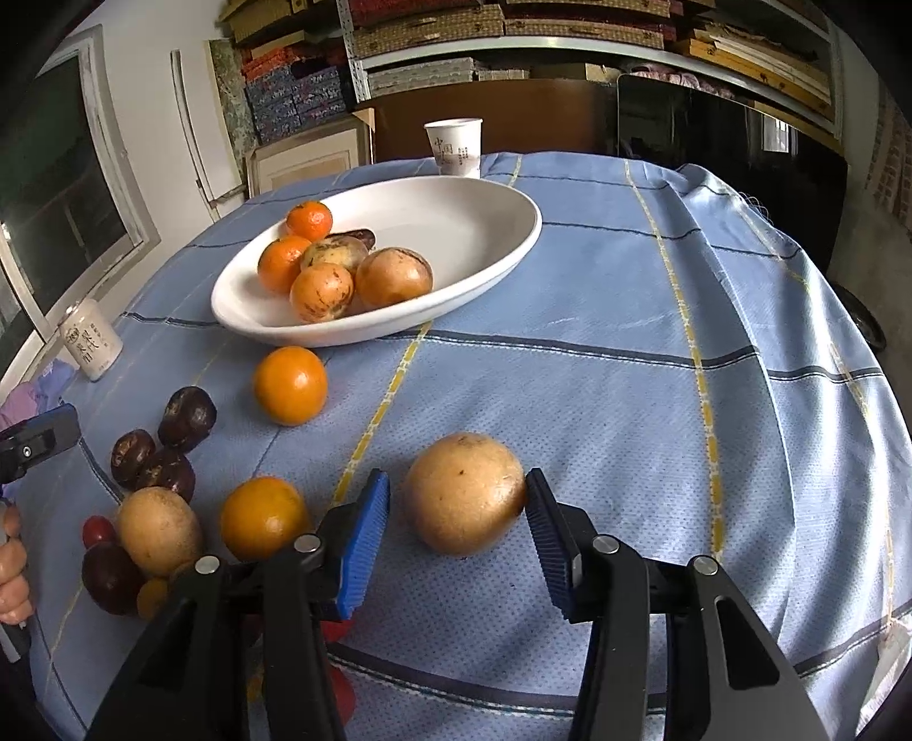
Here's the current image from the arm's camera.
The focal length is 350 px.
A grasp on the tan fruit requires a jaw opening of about 0.043 metres.
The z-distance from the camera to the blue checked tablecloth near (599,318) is 0.192 metres.
